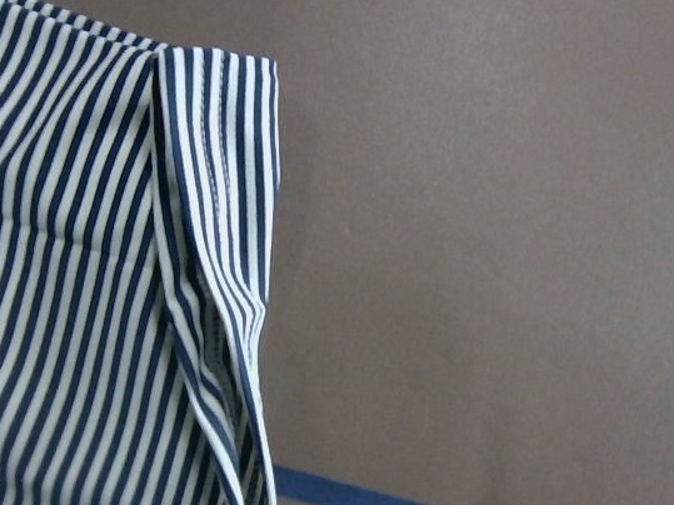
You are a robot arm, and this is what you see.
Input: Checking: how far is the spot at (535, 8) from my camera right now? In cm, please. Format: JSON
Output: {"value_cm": 23.5}
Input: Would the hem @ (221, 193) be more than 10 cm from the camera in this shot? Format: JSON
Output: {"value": true}
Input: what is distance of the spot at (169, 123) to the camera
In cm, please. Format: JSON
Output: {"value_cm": 18.9}
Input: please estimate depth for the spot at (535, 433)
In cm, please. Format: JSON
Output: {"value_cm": 21.5}
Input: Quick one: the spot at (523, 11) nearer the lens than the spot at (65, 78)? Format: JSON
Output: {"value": false}
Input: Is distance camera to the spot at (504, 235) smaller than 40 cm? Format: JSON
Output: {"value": true}
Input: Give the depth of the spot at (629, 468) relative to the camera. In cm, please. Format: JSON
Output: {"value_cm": 21.9}
